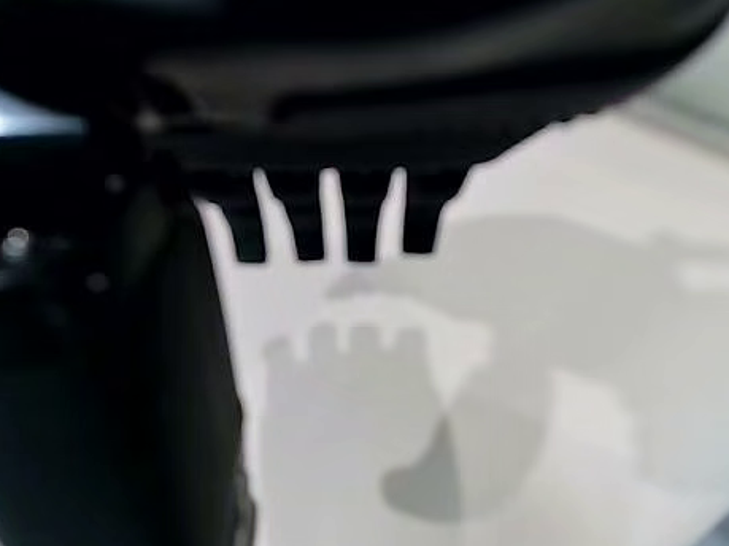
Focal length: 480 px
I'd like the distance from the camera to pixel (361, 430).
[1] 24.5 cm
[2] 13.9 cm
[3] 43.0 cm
1
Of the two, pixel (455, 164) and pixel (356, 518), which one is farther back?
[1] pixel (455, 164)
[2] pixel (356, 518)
2
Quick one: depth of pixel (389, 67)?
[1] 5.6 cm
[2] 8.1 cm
1
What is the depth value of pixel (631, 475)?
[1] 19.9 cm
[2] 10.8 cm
1
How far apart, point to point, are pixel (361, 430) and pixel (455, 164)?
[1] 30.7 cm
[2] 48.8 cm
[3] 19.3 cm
3
